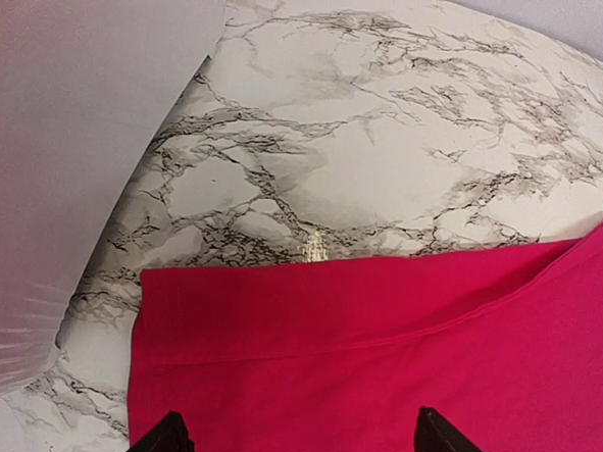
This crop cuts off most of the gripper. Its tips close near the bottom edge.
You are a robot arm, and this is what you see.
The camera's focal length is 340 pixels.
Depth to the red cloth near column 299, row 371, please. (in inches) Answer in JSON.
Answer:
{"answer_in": 7.3}
